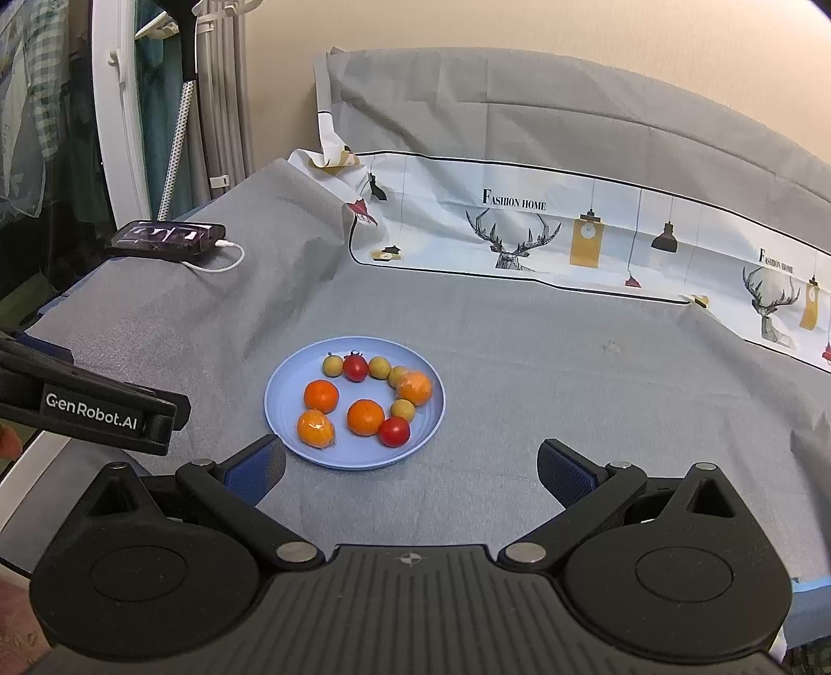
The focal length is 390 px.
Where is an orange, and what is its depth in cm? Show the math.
Location: (364, 416)
Opposite edges: (347, 417), (384, 417)
Size in pixels = 384 - 347 = 37 px
Actual size ~ 3.8 cm
Distance from the camera = focal length * actual size / size in pixels = 390 * 3.8 / 37 = 40.1 cm
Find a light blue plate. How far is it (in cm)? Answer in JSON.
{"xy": [353, 453], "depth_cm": 37.8}
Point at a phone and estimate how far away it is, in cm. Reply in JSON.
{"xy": [177, 242], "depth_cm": 38.2}
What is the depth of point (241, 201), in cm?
49.0
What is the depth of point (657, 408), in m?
0.441
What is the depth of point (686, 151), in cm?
53.8
